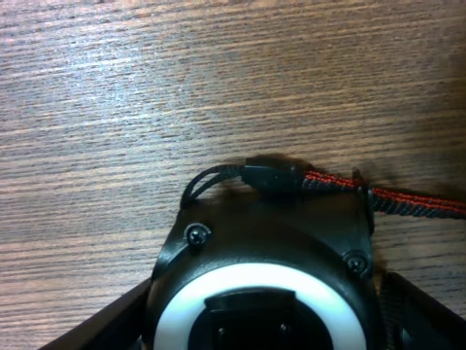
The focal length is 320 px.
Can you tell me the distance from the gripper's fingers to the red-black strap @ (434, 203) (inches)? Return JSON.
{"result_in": 2.1}
